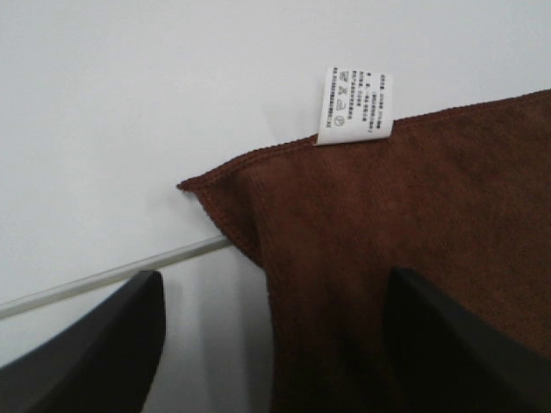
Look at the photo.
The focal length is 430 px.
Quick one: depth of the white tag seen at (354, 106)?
161 millimeters.
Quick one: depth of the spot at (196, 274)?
142 millimeters.
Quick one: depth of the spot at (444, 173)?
160 millimeters.
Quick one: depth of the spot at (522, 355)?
78 millimeters.
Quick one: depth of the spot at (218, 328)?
132 millimeters.
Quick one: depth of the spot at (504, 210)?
151 millimeters.
